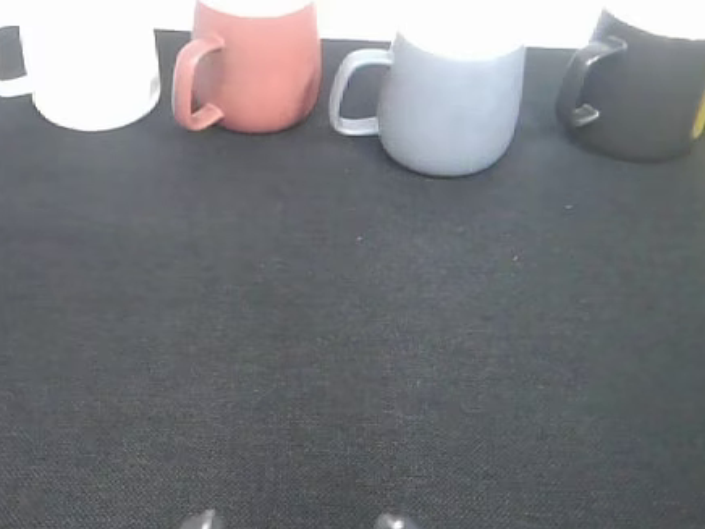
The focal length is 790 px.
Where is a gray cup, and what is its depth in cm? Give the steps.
Pixel: (448, 112)
Opposite edges: (329, 97), (518, 115)
Size in pixels = sqrt((518 - 329)^2 + (115 - 97)^2) = 190 px
Real size ≈ 12.0 cm
Depth = focal length * real size / size in pixels = 790 * 12.0 / 190 = 49.9 cm
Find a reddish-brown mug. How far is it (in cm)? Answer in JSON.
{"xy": [248, 65], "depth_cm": 51.9}
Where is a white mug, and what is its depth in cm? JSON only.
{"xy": [89, 49], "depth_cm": 52.2}
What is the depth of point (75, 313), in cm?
42.4
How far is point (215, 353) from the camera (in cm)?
40.5
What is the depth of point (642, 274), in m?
0.45
